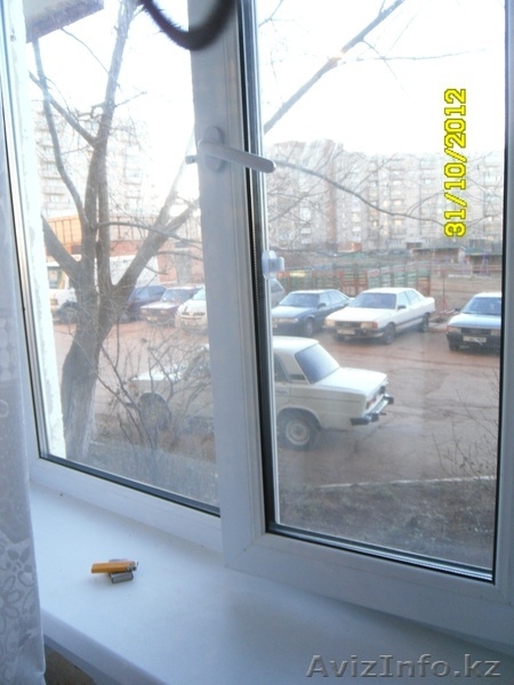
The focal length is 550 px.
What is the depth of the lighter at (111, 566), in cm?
100.3
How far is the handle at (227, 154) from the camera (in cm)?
81.4
